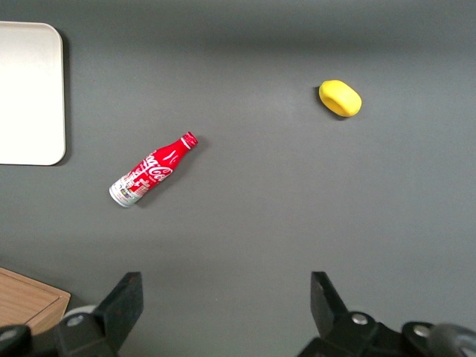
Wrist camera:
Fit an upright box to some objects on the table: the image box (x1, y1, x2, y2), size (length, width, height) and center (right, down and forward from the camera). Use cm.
yellow object: [319, 80, 362, 117], [7.9, 4.9, 5.3], [18.7, -14.9, 53.8] cm
red coca-cola bottle: [109, 132, 198, 208], [19.3, 5.1, 5.0], [-15.6, -1.8, 54.8] cm

